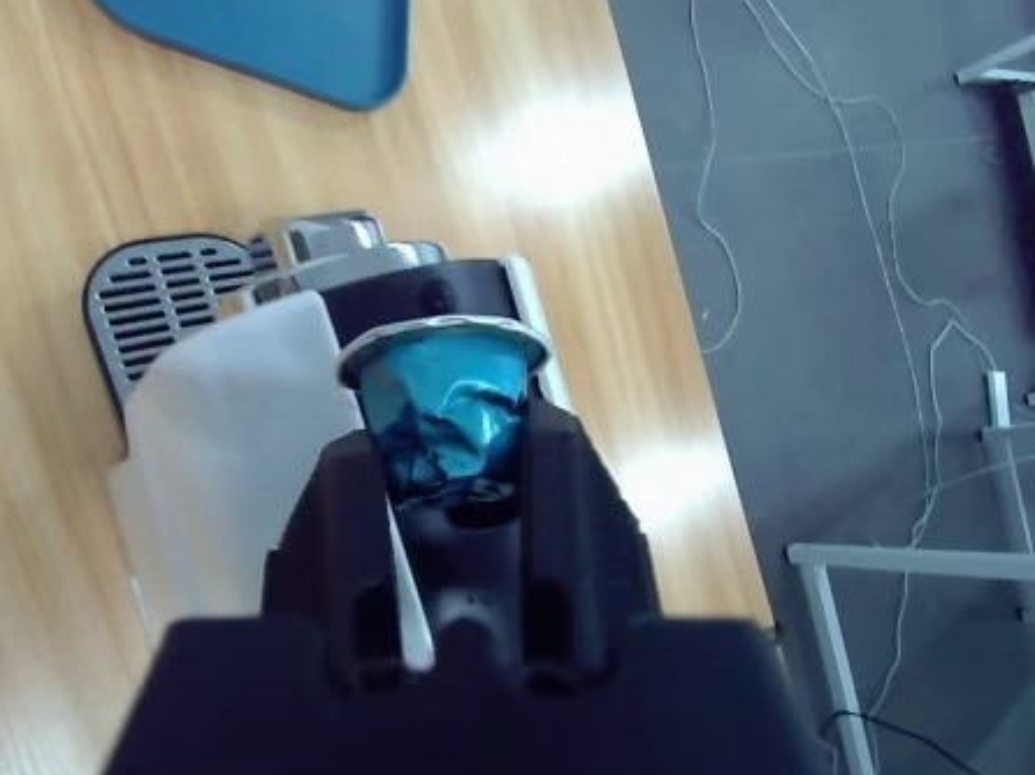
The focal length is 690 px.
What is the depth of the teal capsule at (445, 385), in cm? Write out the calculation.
Real size ≈ 2.9 cm
Endpoints: (444, 316), (449, 497)
Apparent size = sqrt((449 - 444)^2 + (497 - 316)^2) = 181 px
Depth = focal length * real size / apparent size = 690 * 2.9 / 181 = 11.1 cm
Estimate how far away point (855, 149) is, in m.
2.23
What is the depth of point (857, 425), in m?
2.09
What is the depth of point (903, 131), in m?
2.42
